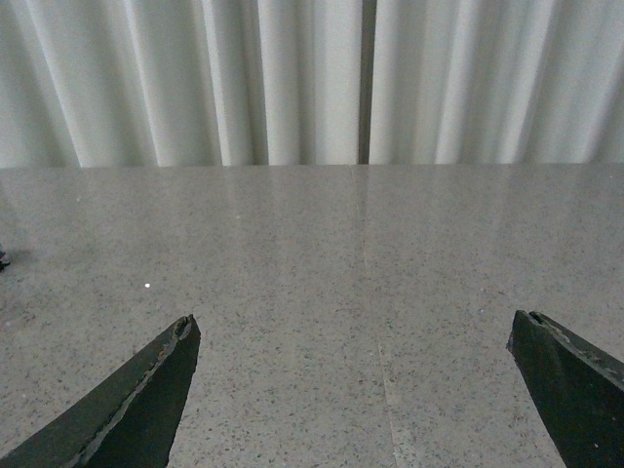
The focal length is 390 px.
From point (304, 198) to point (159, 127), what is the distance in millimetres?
304

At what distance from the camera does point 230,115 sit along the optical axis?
65.3cm

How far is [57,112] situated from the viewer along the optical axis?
678mm

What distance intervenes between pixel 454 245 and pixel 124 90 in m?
0.599

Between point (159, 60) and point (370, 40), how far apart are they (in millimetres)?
335

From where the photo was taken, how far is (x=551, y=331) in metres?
0.087

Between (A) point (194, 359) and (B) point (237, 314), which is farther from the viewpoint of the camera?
(B) point (237, 314)

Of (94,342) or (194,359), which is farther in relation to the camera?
(94,342)

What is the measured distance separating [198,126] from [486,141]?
516mm

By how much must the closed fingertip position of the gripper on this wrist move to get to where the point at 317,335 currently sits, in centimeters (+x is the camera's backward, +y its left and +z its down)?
(-21.8, 0.4, 5.7)

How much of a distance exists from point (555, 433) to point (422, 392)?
0.197m

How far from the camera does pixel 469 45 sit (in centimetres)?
58.7

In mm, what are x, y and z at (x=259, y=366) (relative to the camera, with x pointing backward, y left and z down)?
(-292, 40, 96)

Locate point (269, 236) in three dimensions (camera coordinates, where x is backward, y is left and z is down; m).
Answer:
(-0.460, 0.051, -0.003)

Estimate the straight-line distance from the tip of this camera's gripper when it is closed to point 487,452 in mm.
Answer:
197

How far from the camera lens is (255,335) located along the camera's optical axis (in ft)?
1.048

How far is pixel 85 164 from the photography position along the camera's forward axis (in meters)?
0.699

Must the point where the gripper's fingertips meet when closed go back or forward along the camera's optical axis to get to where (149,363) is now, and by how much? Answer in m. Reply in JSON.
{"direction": "back", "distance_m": 0.023}

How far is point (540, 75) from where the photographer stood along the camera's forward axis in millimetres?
614

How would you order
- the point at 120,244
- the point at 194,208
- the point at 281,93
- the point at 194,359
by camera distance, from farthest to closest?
the point at 281,93 → the point at 194,208 → the point at 120,244 → the point at 194,359

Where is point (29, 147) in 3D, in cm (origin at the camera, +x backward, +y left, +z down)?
(-70.2, 51.7, -16.6)

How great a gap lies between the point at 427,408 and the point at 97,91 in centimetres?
69.1

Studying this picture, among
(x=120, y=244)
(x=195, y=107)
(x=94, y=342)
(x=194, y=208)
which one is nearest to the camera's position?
(x=94, y=342)

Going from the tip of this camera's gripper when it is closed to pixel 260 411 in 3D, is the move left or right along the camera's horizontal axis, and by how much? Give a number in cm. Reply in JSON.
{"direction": "left", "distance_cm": 4.2}

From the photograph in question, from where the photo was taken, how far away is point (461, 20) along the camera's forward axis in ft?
1.879

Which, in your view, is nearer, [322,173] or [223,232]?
[223,232]

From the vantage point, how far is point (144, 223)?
496 mm
